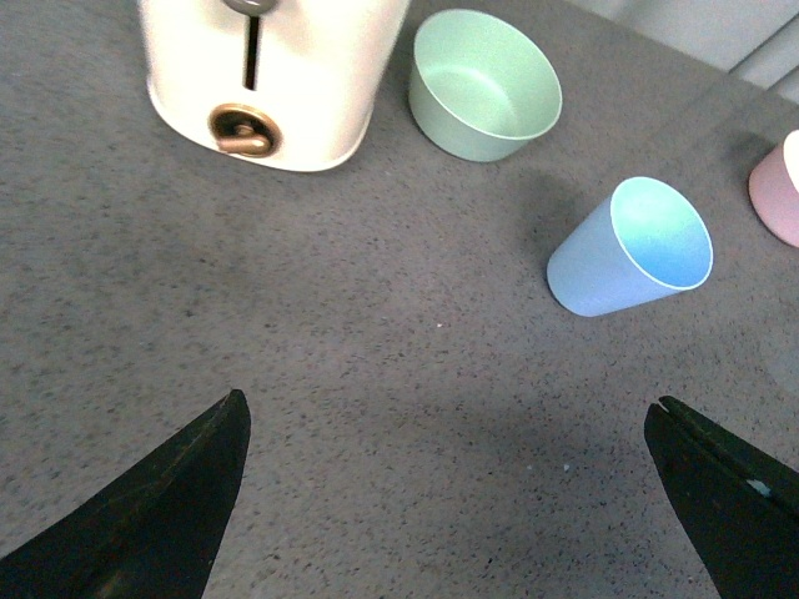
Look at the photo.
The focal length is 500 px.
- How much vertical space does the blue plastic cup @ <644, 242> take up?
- I'd say 8.2 cm.
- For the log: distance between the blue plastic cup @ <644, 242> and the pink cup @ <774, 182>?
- Around 22.9 cm.
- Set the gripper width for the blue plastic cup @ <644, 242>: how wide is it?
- Somewhere near 6.7 cm.
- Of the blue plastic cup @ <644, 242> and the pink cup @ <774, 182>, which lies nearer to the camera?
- Should be the blue plastic cup.
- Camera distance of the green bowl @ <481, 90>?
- Roughly 41.8 cm from the viewpoint.
